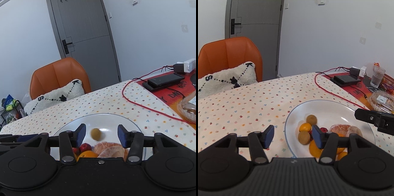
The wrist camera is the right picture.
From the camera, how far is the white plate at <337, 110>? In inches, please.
11.6 in or so.
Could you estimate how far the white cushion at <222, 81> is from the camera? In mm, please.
558 mm.
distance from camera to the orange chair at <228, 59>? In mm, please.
It's 655 mm away.
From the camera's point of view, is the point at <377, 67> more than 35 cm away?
Yes.
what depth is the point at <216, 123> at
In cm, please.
The point at <216, 123> sits about 22.9 cm away.
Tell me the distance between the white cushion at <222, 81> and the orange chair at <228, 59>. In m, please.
0.208 m
